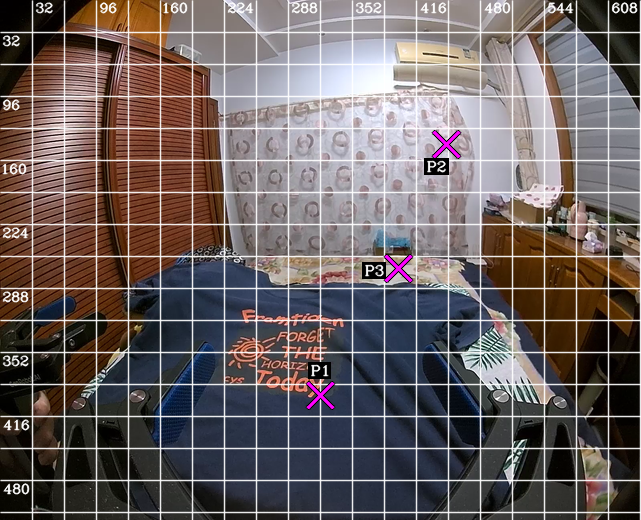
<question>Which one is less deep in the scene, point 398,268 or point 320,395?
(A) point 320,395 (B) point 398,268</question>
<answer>A</answer>
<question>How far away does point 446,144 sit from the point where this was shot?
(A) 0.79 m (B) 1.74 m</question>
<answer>B</answer>
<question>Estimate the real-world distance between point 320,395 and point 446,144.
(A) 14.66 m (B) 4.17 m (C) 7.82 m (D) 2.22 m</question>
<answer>D</answer>
